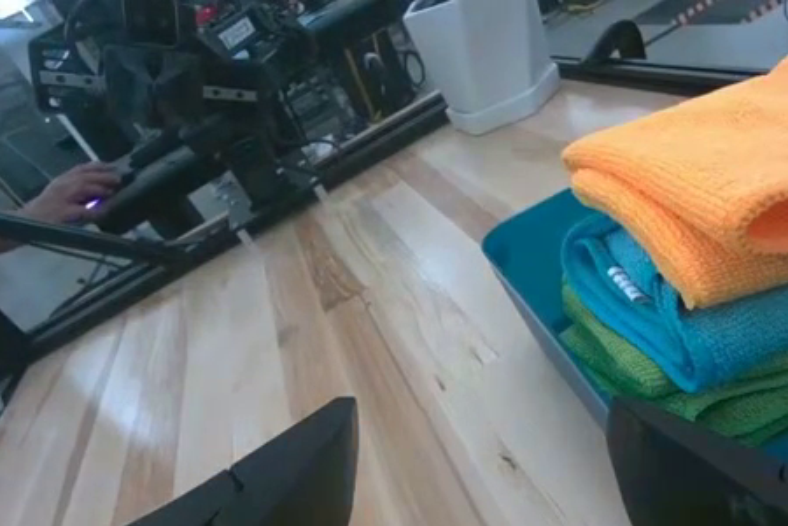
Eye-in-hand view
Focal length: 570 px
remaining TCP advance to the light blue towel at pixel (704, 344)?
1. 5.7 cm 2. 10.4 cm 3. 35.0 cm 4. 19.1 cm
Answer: 1. 5.7 cm
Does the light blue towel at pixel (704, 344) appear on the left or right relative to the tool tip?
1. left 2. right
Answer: 2. right
